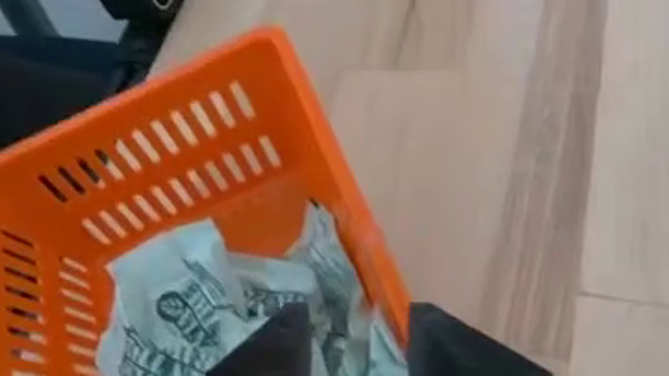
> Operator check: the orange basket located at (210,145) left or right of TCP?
left
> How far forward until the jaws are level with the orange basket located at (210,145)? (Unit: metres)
0.103
